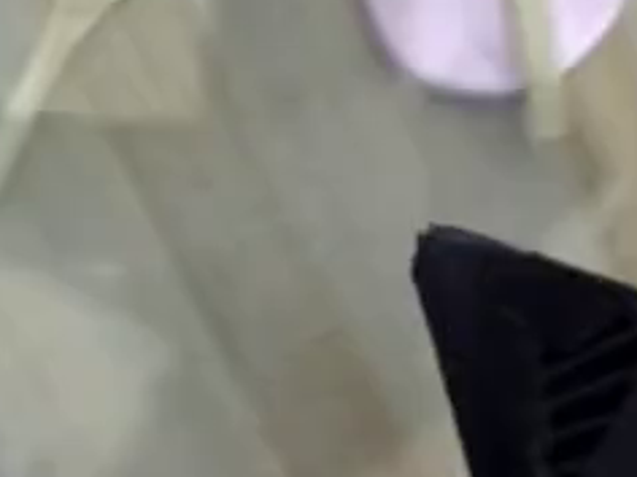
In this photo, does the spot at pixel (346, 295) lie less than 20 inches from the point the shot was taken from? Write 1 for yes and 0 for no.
1
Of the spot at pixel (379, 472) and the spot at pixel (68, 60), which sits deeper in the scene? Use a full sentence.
Checking the spot at pixel (379, 472) against the spot at pixel (68, 60), the farther from the camera turns out to be the spot at pixel (379, 472).
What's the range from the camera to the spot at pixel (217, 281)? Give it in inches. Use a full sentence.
Measured from the camera, the spot at pixel (217, 281) is 13.7 inches away.
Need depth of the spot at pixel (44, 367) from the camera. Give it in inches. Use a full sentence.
The spot at pixel (44, 367) has a depth from the camera of 14.0 inches.
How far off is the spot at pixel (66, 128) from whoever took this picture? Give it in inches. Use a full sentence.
The camera depth at the spot at pixel (66, 128) is 12.6 inches.
